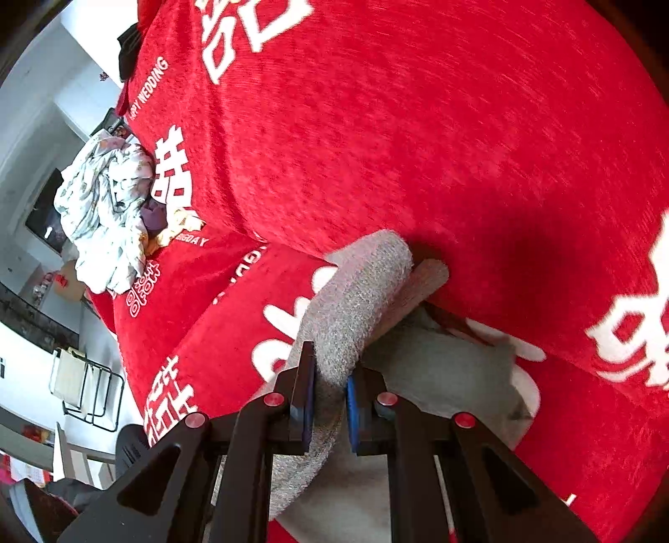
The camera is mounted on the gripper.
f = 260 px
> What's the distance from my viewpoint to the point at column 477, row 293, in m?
That's 0.189m.
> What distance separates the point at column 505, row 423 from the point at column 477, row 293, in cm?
Somewhere around 11.5cm.
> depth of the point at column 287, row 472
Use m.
Close to 0.095m.
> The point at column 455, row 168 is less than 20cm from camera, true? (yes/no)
Yes.
